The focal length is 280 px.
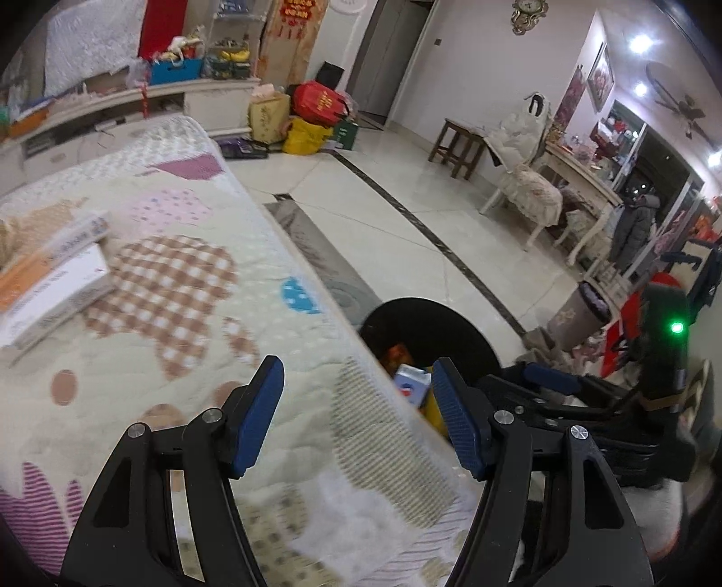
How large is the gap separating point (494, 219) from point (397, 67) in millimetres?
2626

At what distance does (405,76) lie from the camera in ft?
8.277

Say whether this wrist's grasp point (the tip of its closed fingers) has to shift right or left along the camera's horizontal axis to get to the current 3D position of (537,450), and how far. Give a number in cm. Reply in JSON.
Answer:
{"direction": "right", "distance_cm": 5.4}

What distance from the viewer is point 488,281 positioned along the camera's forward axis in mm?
1267

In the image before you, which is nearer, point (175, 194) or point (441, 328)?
point (175, 194)

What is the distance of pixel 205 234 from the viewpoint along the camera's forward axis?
22.0 cm

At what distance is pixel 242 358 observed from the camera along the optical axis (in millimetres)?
160

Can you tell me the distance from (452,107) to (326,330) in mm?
2989

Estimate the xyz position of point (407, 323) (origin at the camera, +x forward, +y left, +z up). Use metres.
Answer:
(0.378, -0.069, -0.038)

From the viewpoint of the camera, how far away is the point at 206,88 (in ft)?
3.366

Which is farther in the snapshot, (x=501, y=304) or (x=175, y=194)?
(x=501, y=304)

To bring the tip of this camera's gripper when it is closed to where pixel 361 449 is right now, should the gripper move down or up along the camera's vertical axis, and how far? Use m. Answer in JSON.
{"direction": "down", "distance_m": 0.054}

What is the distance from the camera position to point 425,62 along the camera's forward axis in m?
2.245

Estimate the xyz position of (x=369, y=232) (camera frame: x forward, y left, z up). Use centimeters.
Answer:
(122.2, -5.3, 28.0)

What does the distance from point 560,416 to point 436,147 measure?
2.754 m

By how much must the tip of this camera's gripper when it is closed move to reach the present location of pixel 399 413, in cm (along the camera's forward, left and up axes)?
(3.6, -2.7, -4.1)

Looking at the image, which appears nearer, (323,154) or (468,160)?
(323,154)

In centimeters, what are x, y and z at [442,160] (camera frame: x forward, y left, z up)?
(247.7, -86.0, 135.7)

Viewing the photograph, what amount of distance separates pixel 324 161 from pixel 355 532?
73.17 inches

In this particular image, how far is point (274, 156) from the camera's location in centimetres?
152.7

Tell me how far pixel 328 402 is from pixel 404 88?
3575 millimetres

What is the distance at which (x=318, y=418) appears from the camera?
15.1cm

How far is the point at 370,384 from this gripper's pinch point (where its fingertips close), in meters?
0.052

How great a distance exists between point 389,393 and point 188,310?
0.488 feet

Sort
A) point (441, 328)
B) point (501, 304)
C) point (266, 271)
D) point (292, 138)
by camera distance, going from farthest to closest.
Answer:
point (292, 138), point (501, 304), point (441, 328), point (266, 271)

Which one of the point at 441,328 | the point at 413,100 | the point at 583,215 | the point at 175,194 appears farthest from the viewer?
the point at 413,100

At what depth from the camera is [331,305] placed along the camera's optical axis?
0.218m
